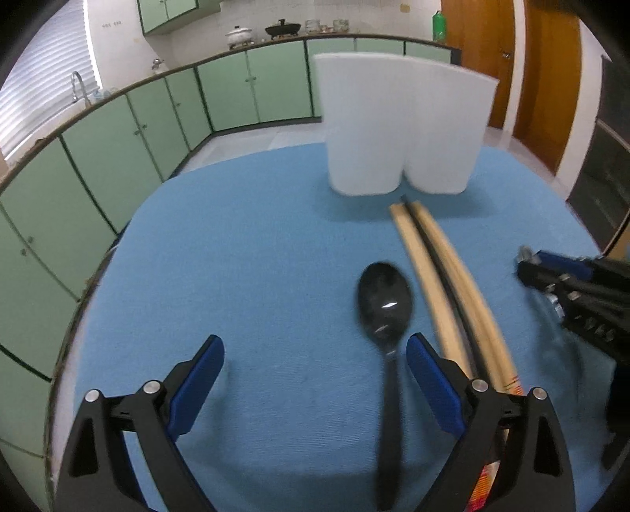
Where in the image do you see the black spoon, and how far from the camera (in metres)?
(386, 311), 0.125 meters
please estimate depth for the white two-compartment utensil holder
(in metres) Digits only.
0.148
